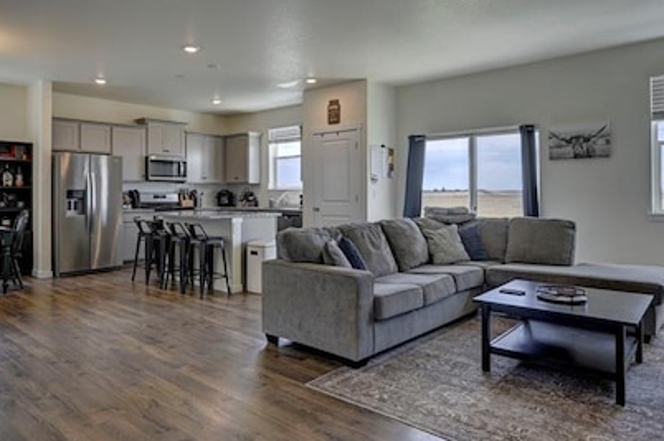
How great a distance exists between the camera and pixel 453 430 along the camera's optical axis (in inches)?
104

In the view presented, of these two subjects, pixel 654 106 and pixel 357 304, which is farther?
pixel 654 106

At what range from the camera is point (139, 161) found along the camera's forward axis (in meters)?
8.44

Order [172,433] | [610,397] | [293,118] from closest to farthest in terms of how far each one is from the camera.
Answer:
[172,433] < [610,397] < [293,118]

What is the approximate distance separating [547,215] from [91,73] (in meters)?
6.14

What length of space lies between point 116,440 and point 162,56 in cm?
435

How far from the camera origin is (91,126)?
25.5ft

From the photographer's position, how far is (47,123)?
6.78 m

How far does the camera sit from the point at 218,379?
329 centimetres

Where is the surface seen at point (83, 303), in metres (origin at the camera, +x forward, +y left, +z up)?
(5.36, 2.78, -0.91)

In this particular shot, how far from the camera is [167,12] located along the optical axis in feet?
13.3

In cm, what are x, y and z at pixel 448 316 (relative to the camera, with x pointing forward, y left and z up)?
(444, -103, -84)

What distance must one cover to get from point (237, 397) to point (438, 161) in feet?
15.7

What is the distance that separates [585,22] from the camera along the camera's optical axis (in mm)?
4487

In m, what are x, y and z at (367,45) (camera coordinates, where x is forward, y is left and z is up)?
(5.10, -0.37, 1.89)

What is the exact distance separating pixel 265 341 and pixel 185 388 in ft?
3.46

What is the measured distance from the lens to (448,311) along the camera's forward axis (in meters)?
4.44

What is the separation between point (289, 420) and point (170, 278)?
4.27 m

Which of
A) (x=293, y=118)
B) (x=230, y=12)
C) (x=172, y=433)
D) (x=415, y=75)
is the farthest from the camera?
(x=293, y=118)

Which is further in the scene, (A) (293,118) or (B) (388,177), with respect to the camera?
(A) (293,118)

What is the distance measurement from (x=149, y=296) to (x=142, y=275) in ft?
5.55

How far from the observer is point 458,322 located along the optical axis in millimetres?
4633

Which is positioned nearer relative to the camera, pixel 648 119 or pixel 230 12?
pixel 230 12
